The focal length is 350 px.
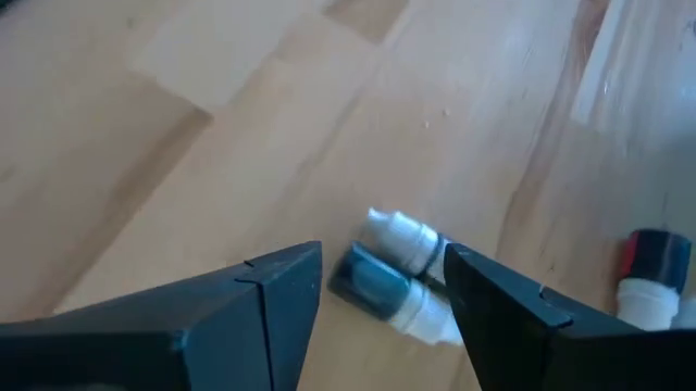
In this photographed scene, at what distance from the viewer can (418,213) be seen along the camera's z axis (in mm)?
139

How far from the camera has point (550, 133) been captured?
0.16 m

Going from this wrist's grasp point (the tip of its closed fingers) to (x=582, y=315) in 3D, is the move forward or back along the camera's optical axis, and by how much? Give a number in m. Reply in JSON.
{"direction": "back", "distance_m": 0.046}

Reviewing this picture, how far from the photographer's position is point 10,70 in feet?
0.43

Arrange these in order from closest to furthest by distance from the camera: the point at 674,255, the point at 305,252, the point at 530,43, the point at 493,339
the point at 493,339
the point at 305,252
the point at 674,255
the point at 530,43

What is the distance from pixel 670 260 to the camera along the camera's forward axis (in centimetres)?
13.2

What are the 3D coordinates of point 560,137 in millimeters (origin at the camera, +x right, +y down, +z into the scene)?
(95, -27, 162)

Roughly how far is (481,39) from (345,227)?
119 millimetres

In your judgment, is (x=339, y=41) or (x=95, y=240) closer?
(x=95, y=240)

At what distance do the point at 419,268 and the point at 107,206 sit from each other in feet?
0.36

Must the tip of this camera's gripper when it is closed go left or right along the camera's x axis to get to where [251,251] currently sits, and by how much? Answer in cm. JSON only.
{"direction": "left", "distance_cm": 4.7}

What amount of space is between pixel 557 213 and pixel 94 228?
17.7 centimetres

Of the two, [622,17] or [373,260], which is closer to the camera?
[373,260]

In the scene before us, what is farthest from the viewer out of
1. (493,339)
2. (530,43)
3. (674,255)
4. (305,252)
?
(530,43)

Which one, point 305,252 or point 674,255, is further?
point 674,255

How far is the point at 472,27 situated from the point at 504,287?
148 mm

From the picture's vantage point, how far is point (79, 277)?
113 mm

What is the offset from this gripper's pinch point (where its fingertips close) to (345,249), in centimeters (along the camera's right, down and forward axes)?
(-1.4, 0.1, 2.0)

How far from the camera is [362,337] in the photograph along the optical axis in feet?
0.40

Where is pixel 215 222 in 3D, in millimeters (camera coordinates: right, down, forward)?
(-50, 9, 125)

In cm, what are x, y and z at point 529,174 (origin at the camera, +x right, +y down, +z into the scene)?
(7.6, -1.0, 15.3)

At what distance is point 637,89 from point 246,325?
0.22 metres

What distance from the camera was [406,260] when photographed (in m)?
0.12

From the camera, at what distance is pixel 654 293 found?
0.417 feet

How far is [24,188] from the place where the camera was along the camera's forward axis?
0.389 feet

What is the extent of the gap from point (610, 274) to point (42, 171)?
0.22 m

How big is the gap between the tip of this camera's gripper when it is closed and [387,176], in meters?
0.04
